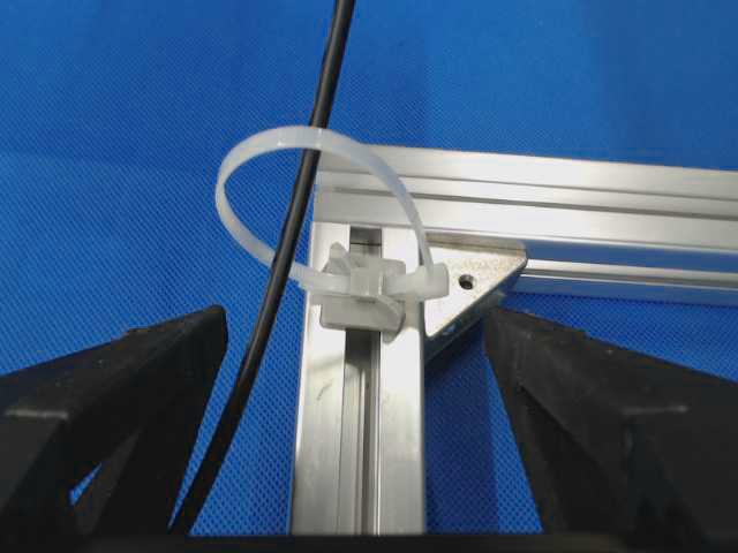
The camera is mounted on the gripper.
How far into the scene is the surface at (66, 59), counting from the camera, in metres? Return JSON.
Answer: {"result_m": 0.260}
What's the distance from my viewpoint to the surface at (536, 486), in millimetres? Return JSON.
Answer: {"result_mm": 132}
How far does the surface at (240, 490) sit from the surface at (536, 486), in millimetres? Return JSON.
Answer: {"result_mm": 84}
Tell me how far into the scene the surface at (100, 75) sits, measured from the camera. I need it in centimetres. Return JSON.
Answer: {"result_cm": 25.7}
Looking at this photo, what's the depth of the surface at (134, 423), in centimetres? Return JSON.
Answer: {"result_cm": 11.1}
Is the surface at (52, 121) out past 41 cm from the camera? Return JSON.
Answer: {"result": false}
